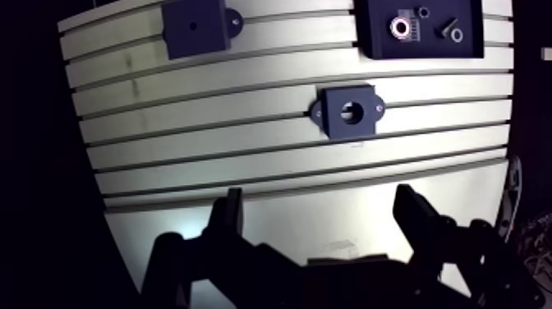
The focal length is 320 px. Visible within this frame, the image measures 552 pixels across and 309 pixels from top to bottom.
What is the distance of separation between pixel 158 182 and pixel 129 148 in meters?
0.08

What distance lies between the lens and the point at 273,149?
502mm

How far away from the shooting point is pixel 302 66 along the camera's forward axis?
0.45m

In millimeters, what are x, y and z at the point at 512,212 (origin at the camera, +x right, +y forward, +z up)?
(540, 520, -119)

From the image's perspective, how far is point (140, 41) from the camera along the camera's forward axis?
0.44m

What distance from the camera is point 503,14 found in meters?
0.40

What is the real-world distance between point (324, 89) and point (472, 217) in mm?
420

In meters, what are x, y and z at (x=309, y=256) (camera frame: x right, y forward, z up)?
(0.084, 0.563, -0.184)

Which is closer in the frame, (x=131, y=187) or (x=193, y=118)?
(x=193, y=118)

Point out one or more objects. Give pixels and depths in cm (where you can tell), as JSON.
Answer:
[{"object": "dark shallow tray", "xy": [379, 46], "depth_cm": 40.8}, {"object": "small shiny ring-shaped bearing", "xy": [402, 26]}, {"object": "round bore", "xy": [352, 112], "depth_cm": 47.0}]

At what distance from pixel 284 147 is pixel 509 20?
49.6 cm

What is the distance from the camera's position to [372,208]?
0.53m

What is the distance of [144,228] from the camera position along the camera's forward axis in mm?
534

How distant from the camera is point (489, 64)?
438 millimetres

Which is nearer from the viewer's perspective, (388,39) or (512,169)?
(388,39)

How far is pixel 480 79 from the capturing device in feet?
1.48

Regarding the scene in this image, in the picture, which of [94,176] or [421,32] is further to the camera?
[94,176]

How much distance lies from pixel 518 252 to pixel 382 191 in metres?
2.16
